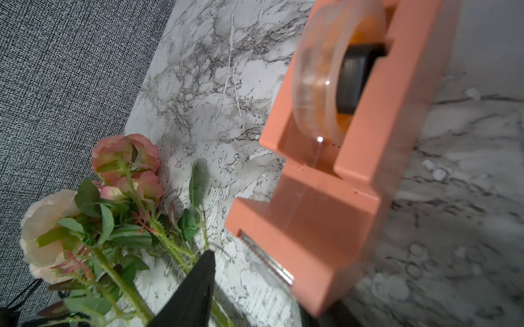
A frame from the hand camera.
Is the salmon-orange dispenser at (366, 70) on the left or right of the gripper as seen in the photo?

right

